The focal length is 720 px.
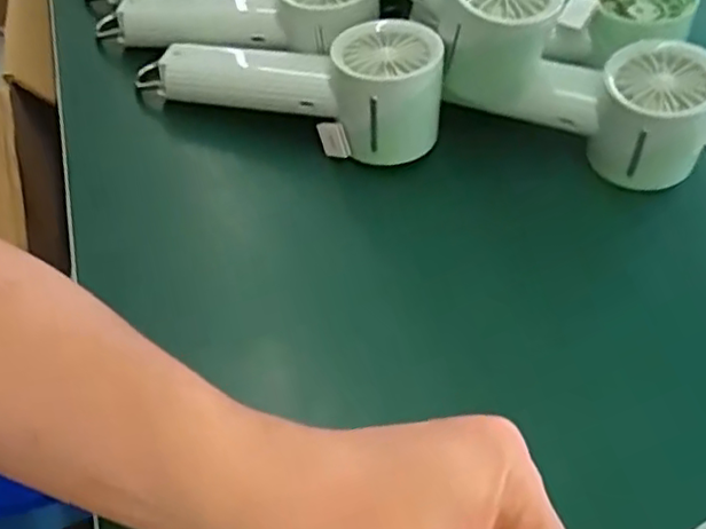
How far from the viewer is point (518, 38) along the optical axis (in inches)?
15.38

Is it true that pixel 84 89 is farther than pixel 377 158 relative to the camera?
Yes

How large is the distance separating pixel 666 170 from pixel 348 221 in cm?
18.8

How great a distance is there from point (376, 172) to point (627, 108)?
142 mm

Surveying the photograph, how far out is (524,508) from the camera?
0.689ft

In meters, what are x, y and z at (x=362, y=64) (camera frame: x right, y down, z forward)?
(0.005, -0.111, 0.404)

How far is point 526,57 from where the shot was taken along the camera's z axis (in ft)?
1.33

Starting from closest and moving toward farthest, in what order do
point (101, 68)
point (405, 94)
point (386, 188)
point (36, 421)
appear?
point (36, 421) < point (405, 94) < point (386, 188) < point (101, 68)

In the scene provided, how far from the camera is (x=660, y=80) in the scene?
41.5cm

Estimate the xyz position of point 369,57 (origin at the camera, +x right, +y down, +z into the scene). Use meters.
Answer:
(0.009, -0.116, 0.409)

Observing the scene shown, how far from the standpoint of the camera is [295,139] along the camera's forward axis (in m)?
0.44

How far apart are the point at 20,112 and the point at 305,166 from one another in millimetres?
215

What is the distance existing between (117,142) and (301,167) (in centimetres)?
13.5

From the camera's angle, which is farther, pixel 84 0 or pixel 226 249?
pixel 84 0

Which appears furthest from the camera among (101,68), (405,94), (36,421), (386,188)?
(101,68)

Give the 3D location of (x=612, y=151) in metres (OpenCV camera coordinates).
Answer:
(0.150, -0.065, 0.429)

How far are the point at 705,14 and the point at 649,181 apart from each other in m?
0.86

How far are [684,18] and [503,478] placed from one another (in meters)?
0.36

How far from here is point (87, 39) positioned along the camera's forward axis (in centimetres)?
50.2

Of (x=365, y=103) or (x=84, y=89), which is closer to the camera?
(x=365, y=103)

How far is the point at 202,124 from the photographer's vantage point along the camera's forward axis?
453 millimetres

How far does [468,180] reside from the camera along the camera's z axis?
0.44 m

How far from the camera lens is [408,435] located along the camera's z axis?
0.718ft
